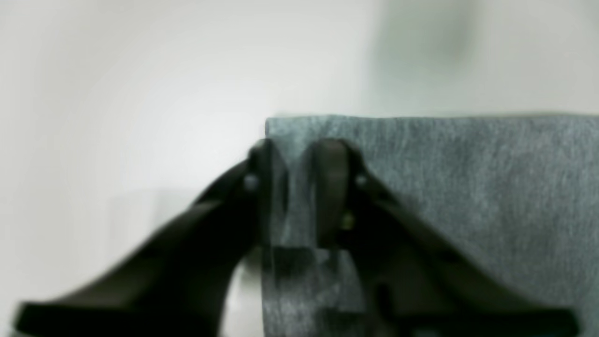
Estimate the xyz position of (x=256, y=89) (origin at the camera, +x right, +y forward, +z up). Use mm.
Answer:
(-22, 117, 37)

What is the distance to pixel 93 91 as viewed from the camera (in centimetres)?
11.2

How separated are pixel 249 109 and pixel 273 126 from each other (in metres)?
0.013

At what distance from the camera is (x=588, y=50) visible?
0.123 metres

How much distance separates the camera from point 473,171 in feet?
0.387

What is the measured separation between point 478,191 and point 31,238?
7.93 inches

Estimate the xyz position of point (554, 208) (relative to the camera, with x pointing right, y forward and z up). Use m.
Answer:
(0.119, 0.119, -0.018)

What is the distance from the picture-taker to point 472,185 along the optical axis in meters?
0.118

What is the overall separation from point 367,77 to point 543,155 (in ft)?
0.300

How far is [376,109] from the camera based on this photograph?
0.119 m

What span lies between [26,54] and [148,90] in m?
0.056

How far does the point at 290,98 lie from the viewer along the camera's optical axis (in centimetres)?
11.8

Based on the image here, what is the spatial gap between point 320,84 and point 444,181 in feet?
0.239

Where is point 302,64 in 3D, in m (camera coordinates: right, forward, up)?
(-0.001, 0.118, 0.050)

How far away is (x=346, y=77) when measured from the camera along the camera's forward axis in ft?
0.390

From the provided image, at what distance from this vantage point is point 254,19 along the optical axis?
0.383ft

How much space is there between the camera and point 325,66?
0.389 ft

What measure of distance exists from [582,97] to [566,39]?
0.030 m
